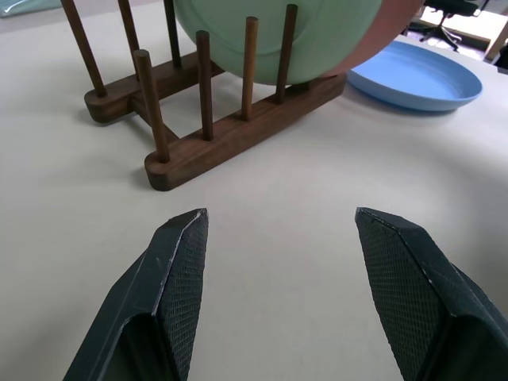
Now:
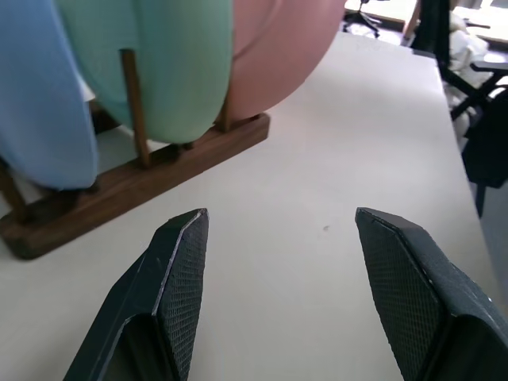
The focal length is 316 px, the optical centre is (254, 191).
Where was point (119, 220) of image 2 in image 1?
[202, 181]
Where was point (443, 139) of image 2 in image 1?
out of view
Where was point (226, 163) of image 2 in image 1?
[298, 149]
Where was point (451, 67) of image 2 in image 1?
out of view
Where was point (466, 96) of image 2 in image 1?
out of view
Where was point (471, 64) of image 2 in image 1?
out of view
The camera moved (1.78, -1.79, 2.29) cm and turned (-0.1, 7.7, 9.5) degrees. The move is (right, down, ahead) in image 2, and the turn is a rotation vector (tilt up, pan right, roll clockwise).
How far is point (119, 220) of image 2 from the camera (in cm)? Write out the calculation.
Same point in image 1: (202, 181)
Lens distortion: small
Corrected for the turn = (202, 181) rotated by (0.1, -7.7, -9.5) degrees = (156, 193)
Parallax in x = 156 − 119 = 37 px
Pixels from centre = 156 − 254 = -98 px
Depth = (focal length × move right − pixels from centre × move ahead) / parallax = (316 × 1.78 − (-98) × 2.29) / 37 = (562.48 − (-224.42)) / 37 = 786.9 / 37 = 21.3 cm
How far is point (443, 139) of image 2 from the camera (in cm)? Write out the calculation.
Same point in image 1: out of view, so can't triangulate
Depth by eye ≈ 33.8 cm
